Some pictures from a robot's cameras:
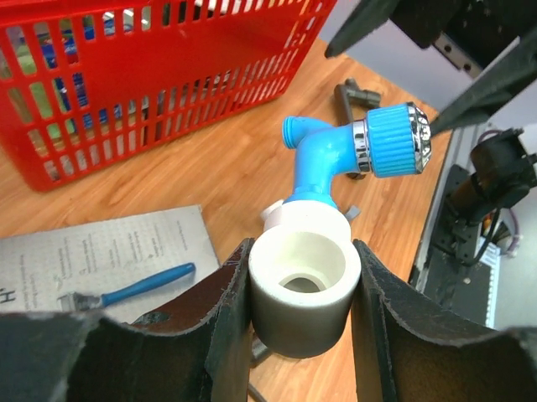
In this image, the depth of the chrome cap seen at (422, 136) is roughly 172 millimetres.
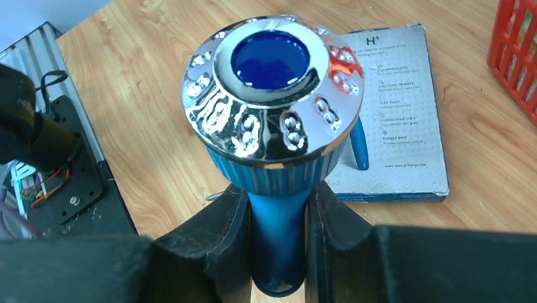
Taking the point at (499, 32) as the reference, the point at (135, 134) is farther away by 159 millimetres.
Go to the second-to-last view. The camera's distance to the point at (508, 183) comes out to 444 millimetres.
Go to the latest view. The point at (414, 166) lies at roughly 294 millimetres from the camera.
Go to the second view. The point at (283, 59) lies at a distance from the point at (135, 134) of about 417 millimetres.
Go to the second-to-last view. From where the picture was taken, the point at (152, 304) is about 345 millimetres away.
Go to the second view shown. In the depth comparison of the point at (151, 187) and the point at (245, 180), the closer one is the point at (245, 180).
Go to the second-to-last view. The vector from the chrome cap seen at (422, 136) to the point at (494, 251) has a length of 466 millimetres.
